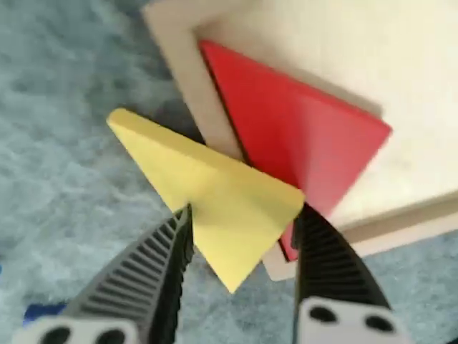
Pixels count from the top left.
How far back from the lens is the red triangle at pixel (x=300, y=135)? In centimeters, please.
10.7 cm.
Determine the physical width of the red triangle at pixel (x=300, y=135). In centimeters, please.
3.0 cm.
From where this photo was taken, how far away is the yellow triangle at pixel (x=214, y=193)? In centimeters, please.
11.1 cm.
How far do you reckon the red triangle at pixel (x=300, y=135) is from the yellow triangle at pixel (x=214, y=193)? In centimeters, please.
3.5 cm.
